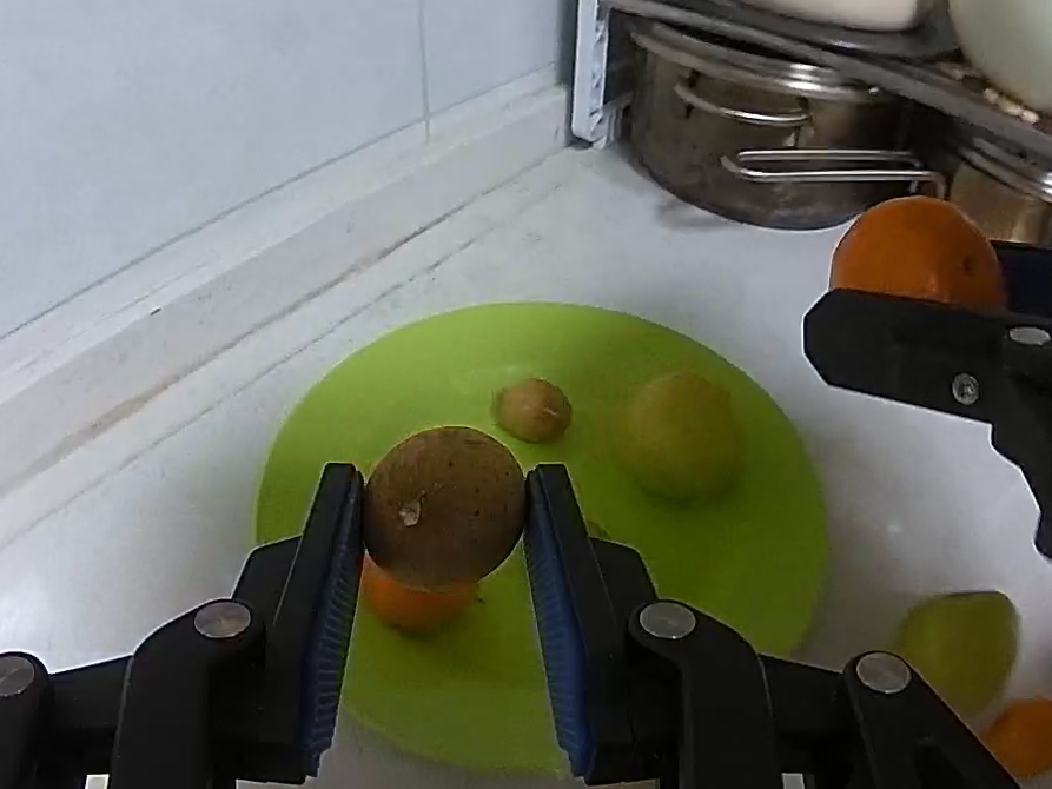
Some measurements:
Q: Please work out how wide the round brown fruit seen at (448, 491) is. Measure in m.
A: 0.025 m.
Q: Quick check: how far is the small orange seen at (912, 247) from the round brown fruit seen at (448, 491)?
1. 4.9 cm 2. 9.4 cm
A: 2
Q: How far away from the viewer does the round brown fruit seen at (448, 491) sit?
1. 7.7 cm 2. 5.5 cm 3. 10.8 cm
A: 3
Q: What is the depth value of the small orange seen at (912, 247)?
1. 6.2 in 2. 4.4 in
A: 2
